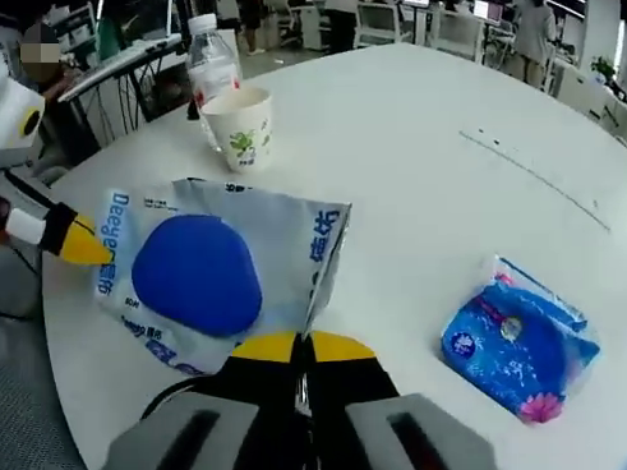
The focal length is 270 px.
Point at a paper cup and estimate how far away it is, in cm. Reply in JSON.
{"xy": [239, 114], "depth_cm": 24.7}
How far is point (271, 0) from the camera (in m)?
3.292
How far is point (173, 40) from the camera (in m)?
0.403
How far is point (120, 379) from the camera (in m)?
0.139
